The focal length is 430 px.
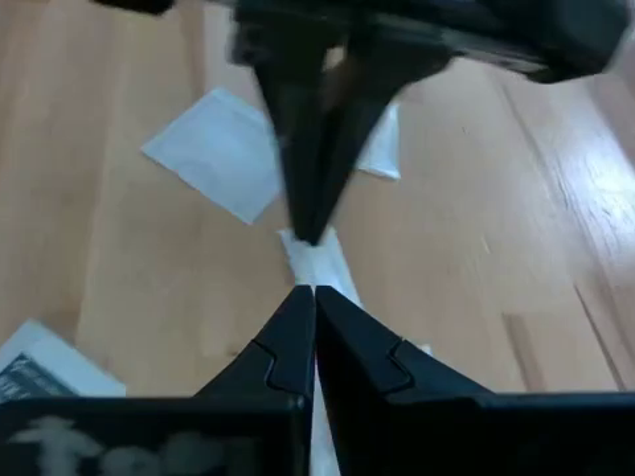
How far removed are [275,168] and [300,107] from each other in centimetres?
7.0

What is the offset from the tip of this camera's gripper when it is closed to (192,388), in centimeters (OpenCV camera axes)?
(-4.7, 3.6, 4.4)

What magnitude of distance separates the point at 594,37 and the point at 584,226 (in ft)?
0.388

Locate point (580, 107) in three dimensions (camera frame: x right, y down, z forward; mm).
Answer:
(165, -82, 284)

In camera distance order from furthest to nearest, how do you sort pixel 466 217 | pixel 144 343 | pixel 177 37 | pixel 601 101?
pixel 601 101 > pixel 177 37 > pixel 466 217 > pixel 144 343

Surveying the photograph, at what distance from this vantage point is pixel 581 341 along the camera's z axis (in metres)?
0.199

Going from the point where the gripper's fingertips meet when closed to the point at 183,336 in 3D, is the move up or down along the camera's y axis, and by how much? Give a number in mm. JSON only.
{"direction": "down", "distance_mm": 20}

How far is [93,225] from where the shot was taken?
17.5 cm

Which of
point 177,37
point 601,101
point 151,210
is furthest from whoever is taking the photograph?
point 601,101

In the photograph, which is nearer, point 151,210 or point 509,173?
point 151,210

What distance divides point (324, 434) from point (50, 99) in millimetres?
198

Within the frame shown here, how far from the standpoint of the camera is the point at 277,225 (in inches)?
7.66

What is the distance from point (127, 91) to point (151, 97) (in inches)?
0.49

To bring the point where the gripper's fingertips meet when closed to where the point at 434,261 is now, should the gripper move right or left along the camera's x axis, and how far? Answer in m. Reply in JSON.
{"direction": "right", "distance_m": 0.052}

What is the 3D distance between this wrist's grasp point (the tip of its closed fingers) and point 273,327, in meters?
0.031

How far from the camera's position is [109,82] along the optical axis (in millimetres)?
215

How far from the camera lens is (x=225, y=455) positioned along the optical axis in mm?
36

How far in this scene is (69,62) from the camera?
0.215 meters

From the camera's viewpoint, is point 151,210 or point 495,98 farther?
point 495,98

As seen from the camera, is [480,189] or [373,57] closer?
[373,57]

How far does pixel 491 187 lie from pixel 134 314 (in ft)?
0.611

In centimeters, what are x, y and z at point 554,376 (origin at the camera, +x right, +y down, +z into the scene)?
(9.9, 5.8, 18.8)

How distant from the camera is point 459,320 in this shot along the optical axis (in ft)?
0.628

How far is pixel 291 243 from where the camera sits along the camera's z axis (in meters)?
0.192

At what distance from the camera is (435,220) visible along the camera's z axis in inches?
8.48

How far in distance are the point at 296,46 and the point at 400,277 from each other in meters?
0.108

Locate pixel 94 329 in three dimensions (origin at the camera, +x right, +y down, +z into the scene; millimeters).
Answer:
(-84, 35, 155)
